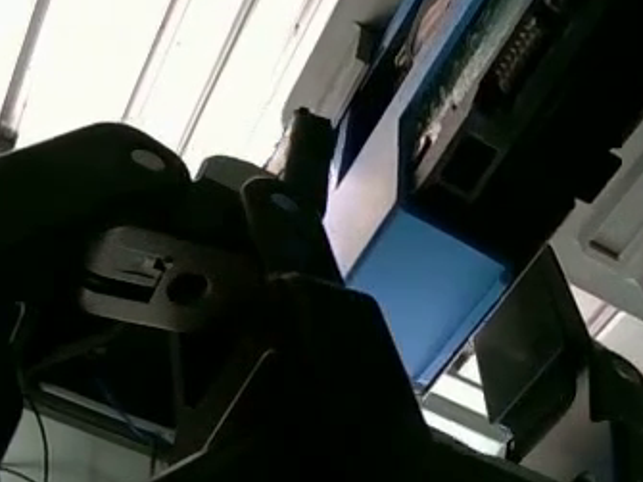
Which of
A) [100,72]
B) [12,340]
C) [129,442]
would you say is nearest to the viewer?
[12,340]

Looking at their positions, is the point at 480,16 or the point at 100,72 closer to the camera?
the point at 480,16

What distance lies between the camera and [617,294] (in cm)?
28.9

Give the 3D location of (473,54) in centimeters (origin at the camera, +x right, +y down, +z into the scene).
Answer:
(2.5, -3.0, 12.3)

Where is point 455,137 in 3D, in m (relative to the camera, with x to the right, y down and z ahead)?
(0.020, -0.015, 0.111)

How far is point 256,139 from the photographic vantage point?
10.98 inches

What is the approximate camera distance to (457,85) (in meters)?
0.122

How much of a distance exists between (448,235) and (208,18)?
17.3cm

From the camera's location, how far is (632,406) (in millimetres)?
110

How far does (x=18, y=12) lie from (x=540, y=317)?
0.704 ft

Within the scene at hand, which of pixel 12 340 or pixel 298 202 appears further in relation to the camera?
pixel 298 202

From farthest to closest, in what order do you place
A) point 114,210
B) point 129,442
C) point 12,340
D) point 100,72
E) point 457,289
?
point 129,442
point 100,72
point 457,289
point 114,210
point 12,340

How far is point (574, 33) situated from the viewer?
0.102 meters

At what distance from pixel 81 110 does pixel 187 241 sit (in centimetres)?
19.5

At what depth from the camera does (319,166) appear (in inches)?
5.23

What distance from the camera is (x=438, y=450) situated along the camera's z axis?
0.079 metres

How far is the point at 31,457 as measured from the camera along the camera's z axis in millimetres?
1331

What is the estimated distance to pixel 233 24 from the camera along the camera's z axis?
0.850ft

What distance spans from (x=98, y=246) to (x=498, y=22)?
2.70 inches

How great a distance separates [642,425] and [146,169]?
7.9 cm

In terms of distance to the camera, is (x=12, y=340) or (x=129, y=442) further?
(x=129, y=442)

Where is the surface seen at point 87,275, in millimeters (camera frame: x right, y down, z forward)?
(-30, 4, 98)

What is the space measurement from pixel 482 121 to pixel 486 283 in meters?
0.025
